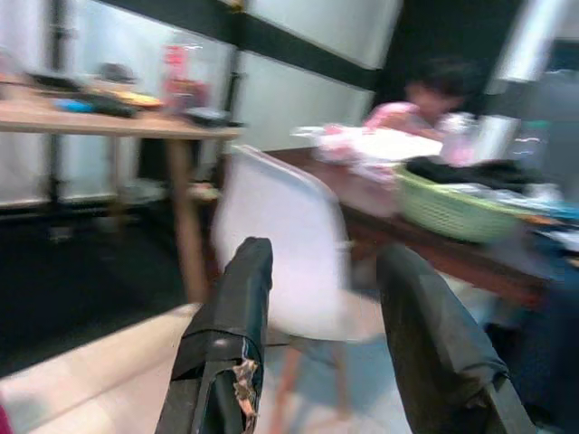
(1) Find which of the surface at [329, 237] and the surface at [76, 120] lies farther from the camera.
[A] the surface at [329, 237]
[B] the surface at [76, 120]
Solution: [B] the surface at [76, 120]
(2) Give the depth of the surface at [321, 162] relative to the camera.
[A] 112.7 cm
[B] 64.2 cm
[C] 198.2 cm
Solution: [A] 112.7 cm
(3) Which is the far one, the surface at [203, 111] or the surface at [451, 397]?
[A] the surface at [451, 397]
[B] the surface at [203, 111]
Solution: [B] the surface at [203, 111]
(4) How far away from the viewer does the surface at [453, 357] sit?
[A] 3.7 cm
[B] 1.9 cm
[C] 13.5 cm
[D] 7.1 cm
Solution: [D] 7.1 cm
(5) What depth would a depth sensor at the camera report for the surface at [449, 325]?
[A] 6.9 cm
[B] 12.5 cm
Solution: [A] 6.9 cm
